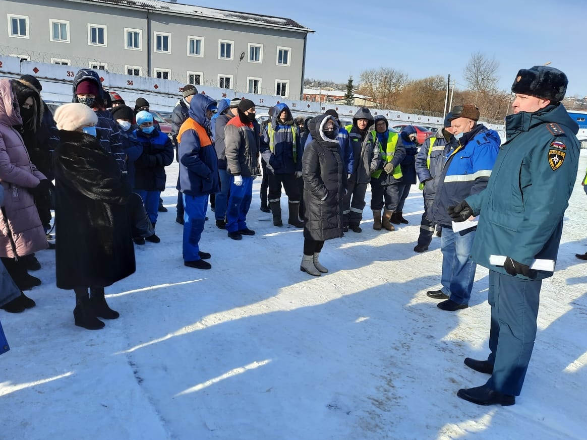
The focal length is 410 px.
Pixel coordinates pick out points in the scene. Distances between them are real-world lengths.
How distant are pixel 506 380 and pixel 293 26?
36347 millimetres

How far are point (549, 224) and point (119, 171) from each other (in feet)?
9.76

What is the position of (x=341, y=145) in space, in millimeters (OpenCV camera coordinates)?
(723, -1118, 6185)

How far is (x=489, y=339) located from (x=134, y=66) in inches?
1368

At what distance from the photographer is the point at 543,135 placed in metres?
2.43

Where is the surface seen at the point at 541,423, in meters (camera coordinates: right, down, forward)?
(1.56, 1.28, 2.64)

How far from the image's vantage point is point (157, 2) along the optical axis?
34527 millimetres

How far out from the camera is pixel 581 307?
4491mm

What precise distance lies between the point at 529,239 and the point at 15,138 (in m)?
4.34

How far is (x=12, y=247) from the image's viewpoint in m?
3.82

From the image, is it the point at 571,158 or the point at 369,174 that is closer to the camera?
the point at 571,158

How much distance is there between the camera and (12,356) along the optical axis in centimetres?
290

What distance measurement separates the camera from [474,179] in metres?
3.98

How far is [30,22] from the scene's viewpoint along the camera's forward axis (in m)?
29.8

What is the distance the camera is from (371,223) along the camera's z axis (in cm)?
769

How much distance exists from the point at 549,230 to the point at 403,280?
2.68m

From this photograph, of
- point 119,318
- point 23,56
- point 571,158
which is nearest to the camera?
point 571,158

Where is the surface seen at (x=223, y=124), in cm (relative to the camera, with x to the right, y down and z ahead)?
(-118, -160, 680)

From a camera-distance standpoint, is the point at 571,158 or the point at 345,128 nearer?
the point at 571,158

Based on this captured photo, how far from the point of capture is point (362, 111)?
6563mm

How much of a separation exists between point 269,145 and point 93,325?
4.47 meters

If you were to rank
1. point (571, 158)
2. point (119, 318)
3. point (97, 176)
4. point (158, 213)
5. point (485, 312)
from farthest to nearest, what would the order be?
point (158, 213), point (485, 312), point (119, 318), point (97, 176), point (571, 158)

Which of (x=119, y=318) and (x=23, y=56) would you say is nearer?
(x=119, y=318)
